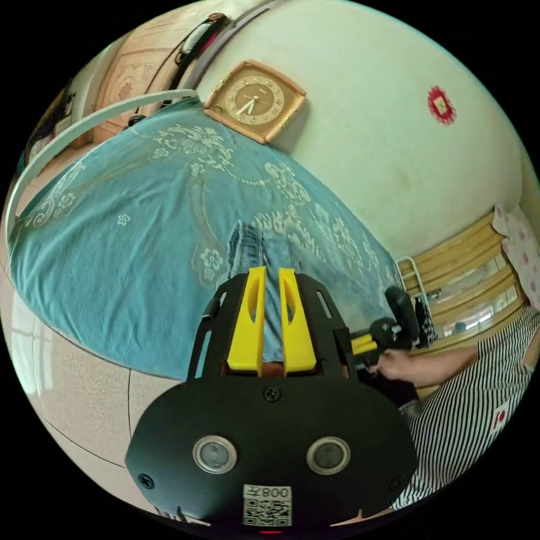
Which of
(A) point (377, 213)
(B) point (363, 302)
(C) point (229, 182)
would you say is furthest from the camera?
(A) point (377, 213)

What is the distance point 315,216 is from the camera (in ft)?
2.543

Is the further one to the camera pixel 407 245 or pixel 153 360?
pixel 407 245

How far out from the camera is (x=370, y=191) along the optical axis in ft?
3.627

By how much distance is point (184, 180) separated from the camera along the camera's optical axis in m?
0.375

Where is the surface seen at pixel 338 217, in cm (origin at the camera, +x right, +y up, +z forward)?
(45.6, 38.8, 98.3)

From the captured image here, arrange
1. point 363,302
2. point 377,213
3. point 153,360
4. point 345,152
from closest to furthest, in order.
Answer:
point 153,360 → point 363,302 → point 345,152 → point 377,213

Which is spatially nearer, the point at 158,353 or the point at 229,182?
the point at 158,353

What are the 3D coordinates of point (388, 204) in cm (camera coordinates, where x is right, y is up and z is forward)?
(111.0, 66.8, 117.1)

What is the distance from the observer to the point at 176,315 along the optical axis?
253 mm

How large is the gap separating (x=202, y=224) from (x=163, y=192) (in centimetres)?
14.2

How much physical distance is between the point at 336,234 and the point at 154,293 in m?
0.883

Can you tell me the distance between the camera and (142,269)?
0.241 metres

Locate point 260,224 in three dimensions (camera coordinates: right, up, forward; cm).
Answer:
(-3.7, 16.1, 49.4)

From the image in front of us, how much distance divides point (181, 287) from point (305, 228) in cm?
54.8

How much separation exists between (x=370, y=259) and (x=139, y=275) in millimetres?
1333

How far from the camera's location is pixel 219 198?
0.430 meters

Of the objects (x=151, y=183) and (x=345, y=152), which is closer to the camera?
(x=151, y=183)

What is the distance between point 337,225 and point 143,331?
1028 millimetres

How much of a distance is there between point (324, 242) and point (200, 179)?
582 mm

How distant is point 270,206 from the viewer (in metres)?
0.567

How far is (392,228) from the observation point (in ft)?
4.609

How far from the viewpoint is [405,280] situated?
1741mm
